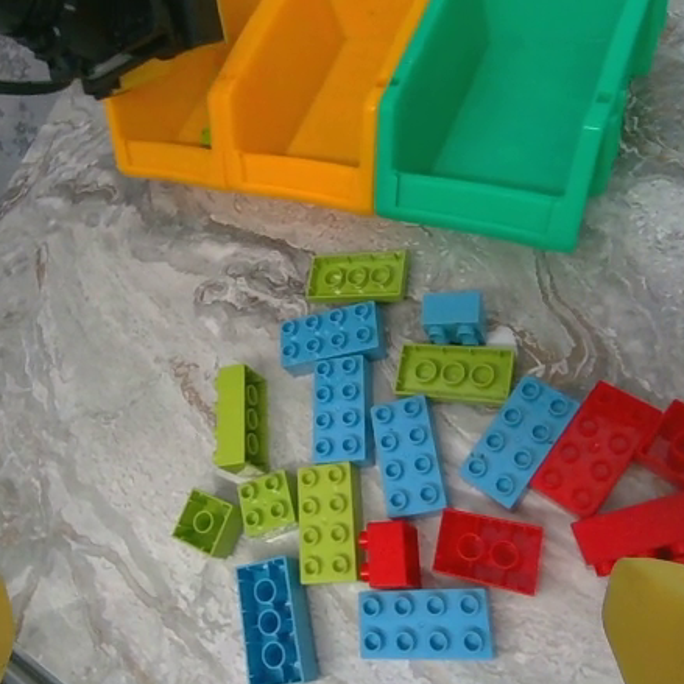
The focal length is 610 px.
Input: in the photo, which way should the gripper shift sideways to get out of the way of the red lego seen at column 483, row 550?
Output: Left.
Input: If the camera-carrying gripper advances 60 cm, do the fingertips stop short of the point even with the lime green brick seen at column 446, row 373?
Output: No.
Input: Does a leftward translation of the gripper move it away from the lime green brick seen at column 446, row 373?
Output: Yes.
Input: Gripper to the right of the blue brick seen at column 511, row 449?
Output: No.
Input: Judging by the image, which way, down or up, should the lime green brick seen at column 446, row 373 go to reach the red lego seen at column 483, row 550?
Output: Down.
